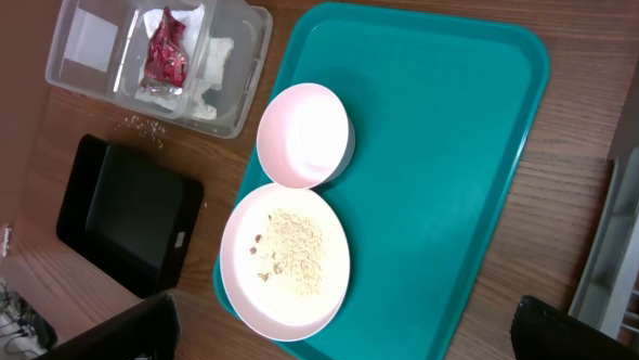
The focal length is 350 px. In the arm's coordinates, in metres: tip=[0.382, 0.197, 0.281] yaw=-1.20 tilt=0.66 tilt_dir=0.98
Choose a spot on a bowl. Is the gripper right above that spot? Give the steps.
Bowl: pixel (307, 137)
Spot straight below the gripper: (457, 245)
Error right in the image ≈ -0.171 m
Error up in the image ≈ 0.123 m
Image right, in the arm's axes = (cos(yaw), sin(yaw)) = (cos(-1.20), sin(-1.20)) = (0.362, -0.932)
Image up, in the arm's axes = (-sin(yaw), cos(yaw)) = (0.932, 0.362)
Move = error right × image right + error up × image up = -0.171 × (0.362, -0.932) + 0.123 × (0.932, 0.362) = (0.053, 0.204) m
Target = tip + move = (0.382, 0.197) + (0.053, 0.204) = (0.435, 0.401) m
Length of the move = √(0.053² + 0.204²) = 0.211 m
Lined up (within 0.02 m)? 0.211 ≥ 0.02, so no
